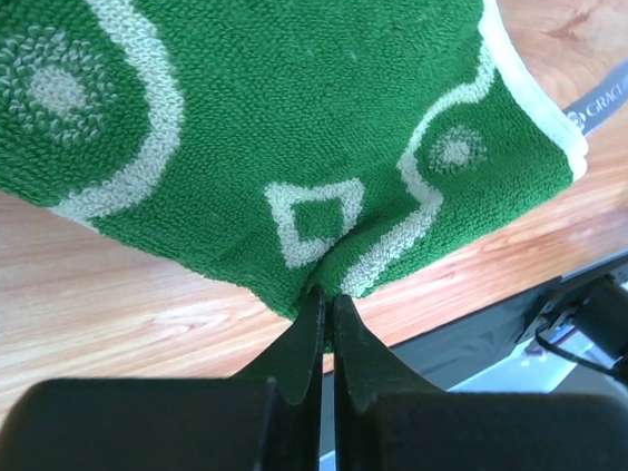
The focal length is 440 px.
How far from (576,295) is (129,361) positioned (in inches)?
16.39

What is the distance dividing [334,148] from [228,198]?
0.119ft

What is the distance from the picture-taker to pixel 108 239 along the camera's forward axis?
129 millimetres

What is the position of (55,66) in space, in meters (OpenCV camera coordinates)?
(-0.050, -0.033, 0.086)

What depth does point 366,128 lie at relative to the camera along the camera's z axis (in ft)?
0.45

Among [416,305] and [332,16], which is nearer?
[332,16]

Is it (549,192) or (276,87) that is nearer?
(276,87)

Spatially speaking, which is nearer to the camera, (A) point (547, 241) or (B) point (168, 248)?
(B) point (168, 248)

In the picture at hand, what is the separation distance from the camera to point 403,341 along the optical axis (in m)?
0.29

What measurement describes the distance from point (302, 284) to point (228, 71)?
0.07 metres

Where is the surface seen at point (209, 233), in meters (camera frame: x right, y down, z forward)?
(-0.030, -0.001, 0.126)

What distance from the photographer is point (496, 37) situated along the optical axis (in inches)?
5.49

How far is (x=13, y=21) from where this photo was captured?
0.08m

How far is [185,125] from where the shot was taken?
106mm

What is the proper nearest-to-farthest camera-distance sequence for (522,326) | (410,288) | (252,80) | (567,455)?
(567,455)
(252,80)
(410,288)
(522,326)

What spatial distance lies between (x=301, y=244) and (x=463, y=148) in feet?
0.22

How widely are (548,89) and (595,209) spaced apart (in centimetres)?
18.2

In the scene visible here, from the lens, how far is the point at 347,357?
85 mm

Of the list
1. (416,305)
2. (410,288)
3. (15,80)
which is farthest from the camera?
(416,305)

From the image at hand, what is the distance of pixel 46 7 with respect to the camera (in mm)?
81

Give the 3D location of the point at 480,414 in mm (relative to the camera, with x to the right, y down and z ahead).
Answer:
(12, 13, 31)

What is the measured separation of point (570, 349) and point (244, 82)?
19.93 inches

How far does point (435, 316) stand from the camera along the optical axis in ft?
0.97
